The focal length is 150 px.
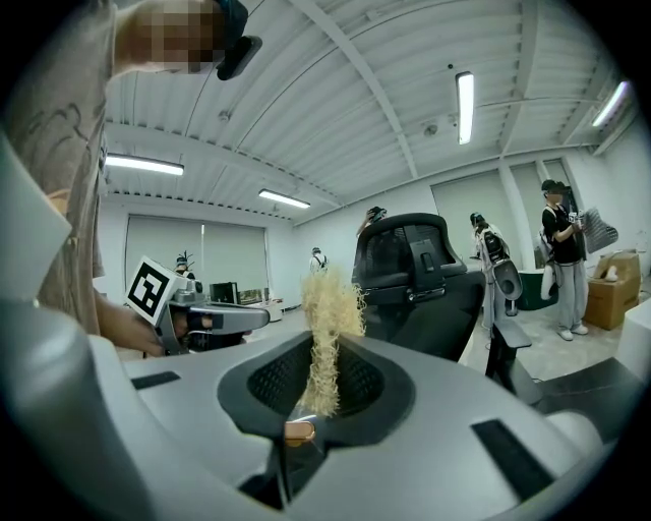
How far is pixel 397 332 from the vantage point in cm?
40.4

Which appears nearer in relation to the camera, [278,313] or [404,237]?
[404,237]

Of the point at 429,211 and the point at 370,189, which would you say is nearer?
the point at 429,211

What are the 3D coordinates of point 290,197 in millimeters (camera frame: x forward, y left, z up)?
(2813, 666, 1142)

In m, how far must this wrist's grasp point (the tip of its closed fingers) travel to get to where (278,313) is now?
3.839

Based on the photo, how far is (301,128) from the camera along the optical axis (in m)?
1.614

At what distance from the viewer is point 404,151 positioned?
1.935 metres

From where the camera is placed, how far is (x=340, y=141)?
75.41 inches

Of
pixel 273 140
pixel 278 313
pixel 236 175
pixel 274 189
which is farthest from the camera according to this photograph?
pixel 278 313

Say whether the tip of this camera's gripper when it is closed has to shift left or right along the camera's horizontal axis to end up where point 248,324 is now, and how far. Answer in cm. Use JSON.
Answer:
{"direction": "left", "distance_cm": 8.4}

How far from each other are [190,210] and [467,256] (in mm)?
5755

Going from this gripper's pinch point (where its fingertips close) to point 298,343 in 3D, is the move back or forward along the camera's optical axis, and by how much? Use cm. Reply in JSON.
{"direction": "back", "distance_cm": 2.1}

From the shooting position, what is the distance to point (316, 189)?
10.046ft

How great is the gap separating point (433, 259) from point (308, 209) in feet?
13.443

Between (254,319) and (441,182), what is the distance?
3.688 metres

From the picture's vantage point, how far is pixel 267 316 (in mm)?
177

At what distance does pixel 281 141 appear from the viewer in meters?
1.788

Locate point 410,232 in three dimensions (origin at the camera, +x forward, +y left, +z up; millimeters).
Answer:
(372, -225, 65)

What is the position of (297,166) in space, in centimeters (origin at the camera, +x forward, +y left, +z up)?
(236.3, 46.5, 153.9)

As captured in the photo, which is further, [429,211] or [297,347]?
[429,211]

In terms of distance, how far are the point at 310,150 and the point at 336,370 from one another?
257.1 cm

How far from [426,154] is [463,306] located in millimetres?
2959

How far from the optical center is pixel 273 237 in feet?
14.051

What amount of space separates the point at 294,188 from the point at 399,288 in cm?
286.5

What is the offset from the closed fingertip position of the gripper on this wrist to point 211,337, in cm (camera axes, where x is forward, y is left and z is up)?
(4.1, 13.0, -4.4)

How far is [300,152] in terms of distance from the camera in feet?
6.705

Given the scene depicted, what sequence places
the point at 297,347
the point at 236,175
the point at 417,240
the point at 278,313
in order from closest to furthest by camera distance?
1. the point at 297,347
2. the point at 417,240
3. the point at 236,175
4. the point at 278,313
